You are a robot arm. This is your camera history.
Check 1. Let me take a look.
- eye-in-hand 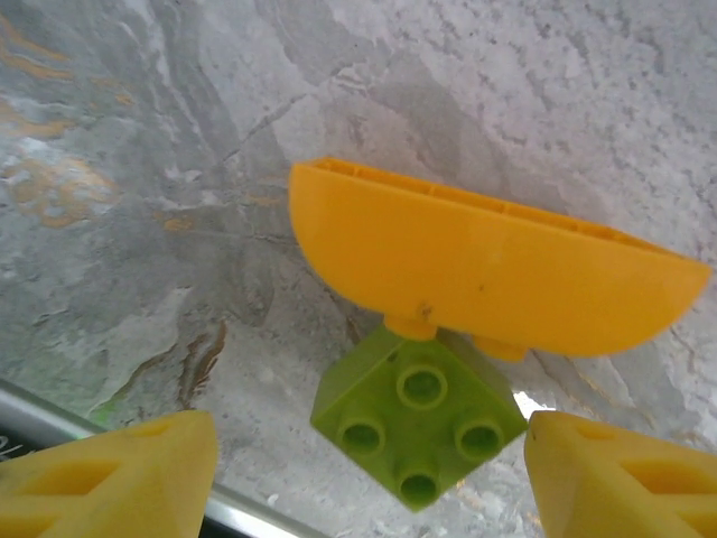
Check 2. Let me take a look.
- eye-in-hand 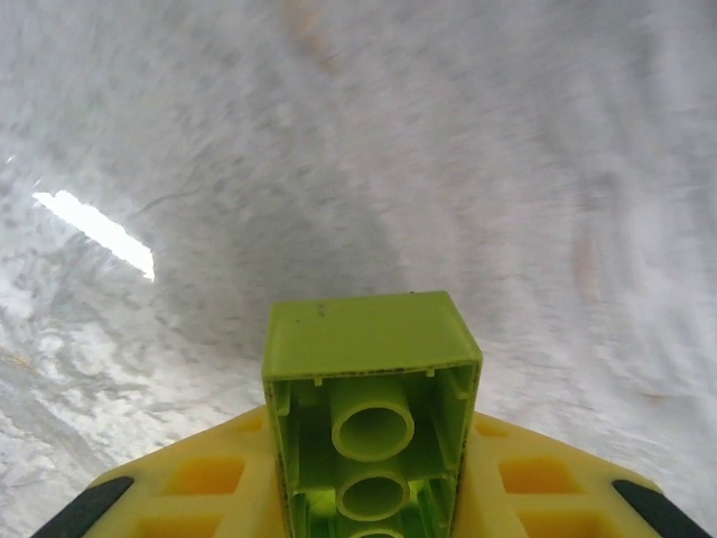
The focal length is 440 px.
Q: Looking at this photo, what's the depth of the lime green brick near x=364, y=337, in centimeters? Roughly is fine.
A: ~7 cm
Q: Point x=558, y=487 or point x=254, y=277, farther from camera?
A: point x=254, y=277
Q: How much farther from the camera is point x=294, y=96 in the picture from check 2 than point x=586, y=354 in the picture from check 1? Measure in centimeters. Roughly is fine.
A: 2 cm
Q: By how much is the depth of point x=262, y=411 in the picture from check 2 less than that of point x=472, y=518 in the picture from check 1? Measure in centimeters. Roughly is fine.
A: 3 cm
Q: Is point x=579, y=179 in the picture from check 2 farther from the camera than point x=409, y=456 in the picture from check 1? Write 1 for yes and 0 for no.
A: 1
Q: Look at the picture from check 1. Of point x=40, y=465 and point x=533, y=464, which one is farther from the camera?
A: point x=533, y=464
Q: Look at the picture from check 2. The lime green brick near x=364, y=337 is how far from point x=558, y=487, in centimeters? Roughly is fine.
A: ~4 cm
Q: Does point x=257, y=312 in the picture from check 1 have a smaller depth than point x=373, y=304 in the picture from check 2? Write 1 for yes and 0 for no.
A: 0
